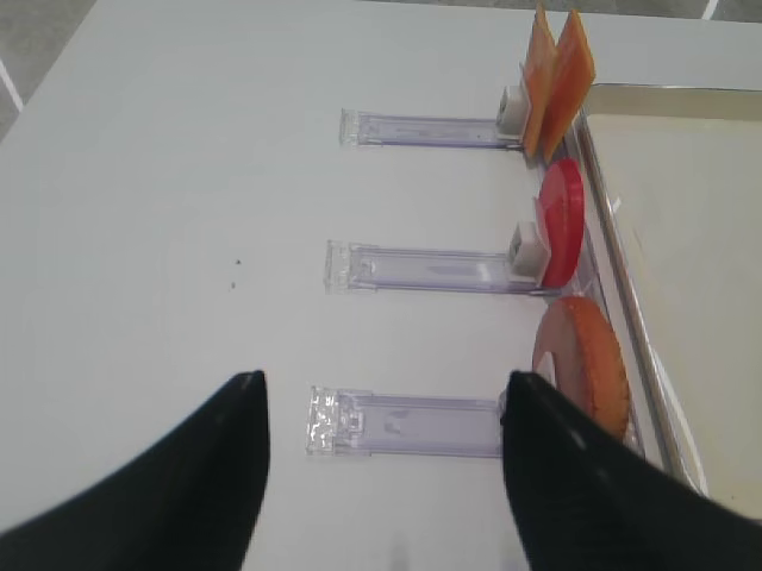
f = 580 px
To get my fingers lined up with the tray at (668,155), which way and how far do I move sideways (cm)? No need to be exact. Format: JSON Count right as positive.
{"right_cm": 24}
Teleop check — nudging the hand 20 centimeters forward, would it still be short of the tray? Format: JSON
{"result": true}
